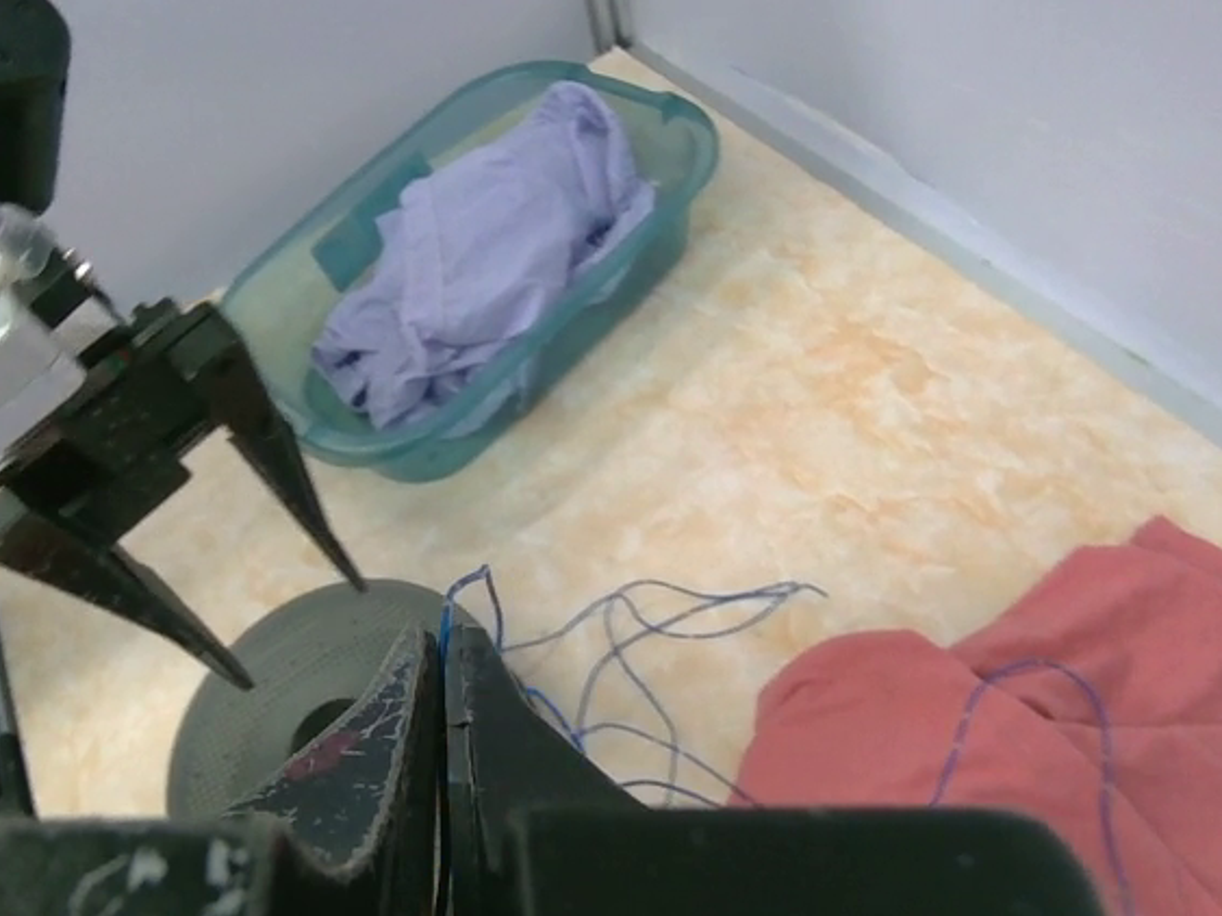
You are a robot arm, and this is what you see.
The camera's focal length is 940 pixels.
Q1. How long is the cloth at (517,215), measured along its longest visible side?
A1. ~11.4 inches.

